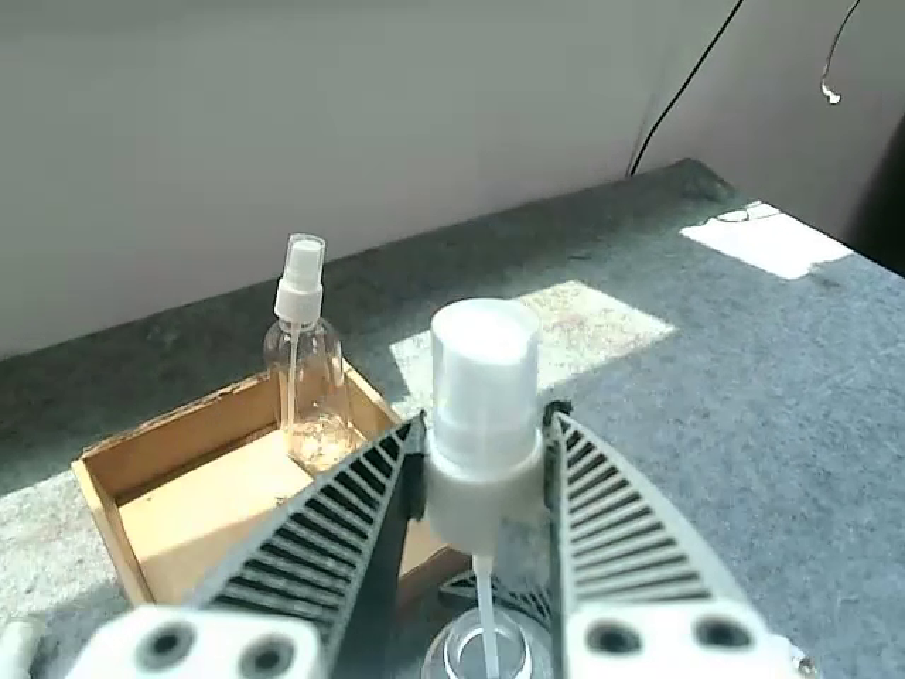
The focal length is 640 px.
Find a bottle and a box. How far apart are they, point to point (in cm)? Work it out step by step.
Bottle: pixel (303, 352), depth ≈ 33.5 cm
Box: pixel (177, 487), depth ≈ 36.3 cm
Difference across the image ≈ 10.9 cm
Depth difference = 36.3 - 33.5 = 2.8 cm
Straight-line distance = sqrt(difference across the image^2 + depth difference^2) = sqrt(10.9^2 + 2.8^2) = 11.3 cm
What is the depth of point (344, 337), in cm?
46.9
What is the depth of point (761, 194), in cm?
86.1
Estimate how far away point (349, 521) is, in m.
0.102
